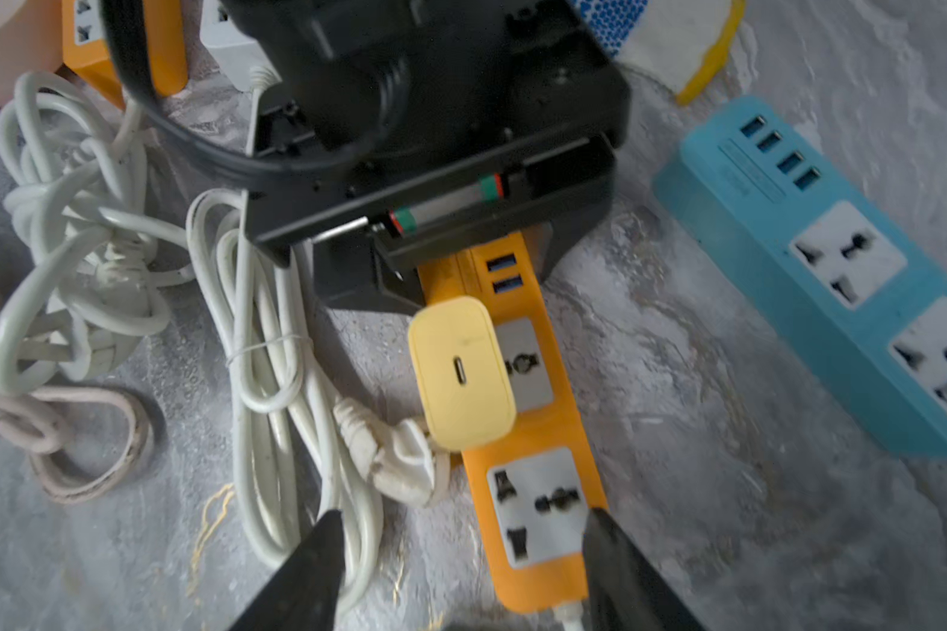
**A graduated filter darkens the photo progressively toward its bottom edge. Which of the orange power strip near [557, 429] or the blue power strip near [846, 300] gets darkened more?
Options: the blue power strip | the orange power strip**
the orange power strip

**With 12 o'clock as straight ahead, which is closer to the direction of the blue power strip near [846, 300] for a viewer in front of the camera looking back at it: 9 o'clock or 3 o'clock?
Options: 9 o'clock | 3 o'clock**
9 o'clock

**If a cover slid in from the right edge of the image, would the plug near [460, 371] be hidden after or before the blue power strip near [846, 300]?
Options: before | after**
after

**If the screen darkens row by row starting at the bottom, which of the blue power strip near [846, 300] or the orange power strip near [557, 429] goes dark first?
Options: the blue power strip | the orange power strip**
the orange power strip

